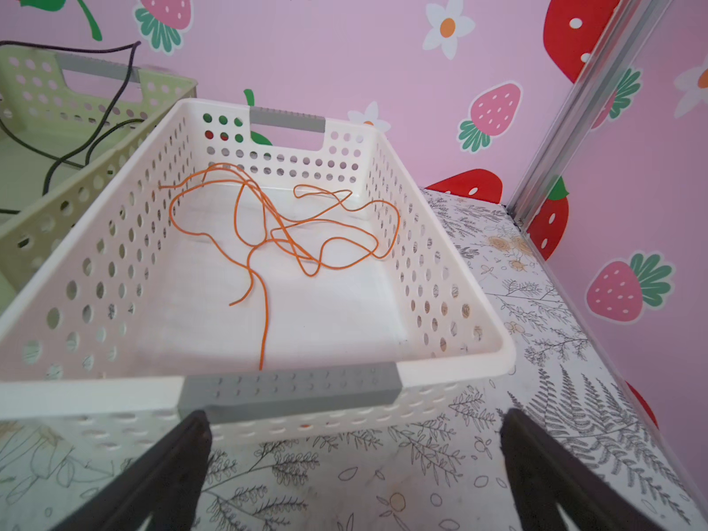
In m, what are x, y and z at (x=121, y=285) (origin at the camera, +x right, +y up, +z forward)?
(-0.138, -0.011, 0.178)

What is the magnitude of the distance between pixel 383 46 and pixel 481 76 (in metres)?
0.14

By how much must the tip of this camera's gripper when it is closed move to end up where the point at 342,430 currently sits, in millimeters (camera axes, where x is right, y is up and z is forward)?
(-6, -42, 80)

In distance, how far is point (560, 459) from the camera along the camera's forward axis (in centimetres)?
7.1

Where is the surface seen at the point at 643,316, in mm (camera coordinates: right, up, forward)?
(290, -47, 297)

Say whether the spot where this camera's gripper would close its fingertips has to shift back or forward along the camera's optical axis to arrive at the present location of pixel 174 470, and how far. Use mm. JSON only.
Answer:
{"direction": "back", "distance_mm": 17}

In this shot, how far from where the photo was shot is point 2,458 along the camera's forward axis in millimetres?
146

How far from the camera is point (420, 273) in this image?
22.7 cm

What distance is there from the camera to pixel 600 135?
1.230ft

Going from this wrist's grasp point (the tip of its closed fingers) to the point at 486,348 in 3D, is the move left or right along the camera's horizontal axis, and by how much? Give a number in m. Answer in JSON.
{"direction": "right", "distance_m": 0.069}

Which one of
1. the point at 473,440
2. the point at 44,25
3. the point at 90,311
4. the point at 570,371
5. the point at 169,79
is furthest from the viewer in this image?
the point at 44,25

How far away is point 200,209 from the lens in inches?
11.90

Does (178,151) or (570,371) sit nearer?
(570,371)

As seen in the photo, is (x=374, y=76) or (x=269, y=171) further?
(x=374, y=76)

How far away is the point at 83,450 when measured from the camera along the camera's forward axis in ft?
0.45

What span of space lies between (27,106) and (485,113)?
56.5 cm

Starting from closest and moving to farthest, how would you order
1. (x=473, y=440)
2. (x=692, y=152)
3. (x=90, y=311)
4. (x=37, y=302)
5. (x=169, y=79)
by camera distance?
(x=37, y=302)
(x=90, y=311)
(x=473, y=440)
(x=692, y=152)
(x=169, y=79)

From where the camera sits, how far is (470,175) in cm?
47.7

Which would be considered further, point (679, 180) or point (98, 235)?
point (679, 180)

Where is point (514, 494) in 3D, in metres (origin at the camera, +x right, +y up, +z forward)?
(0.047, -0.063, 0.088)

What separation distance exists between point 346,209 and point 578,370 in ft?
0.84

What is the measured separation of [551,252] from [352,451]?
40.7 centimetres

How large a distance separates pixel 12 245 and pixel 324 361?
17.5 centimetres

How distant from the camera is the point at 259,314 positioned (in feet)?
0.75

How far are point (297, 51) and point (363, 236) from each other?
0.832 ft

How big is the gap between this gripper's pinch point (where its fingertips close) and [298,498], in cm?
9.3

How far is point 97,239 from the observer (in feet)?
0.50
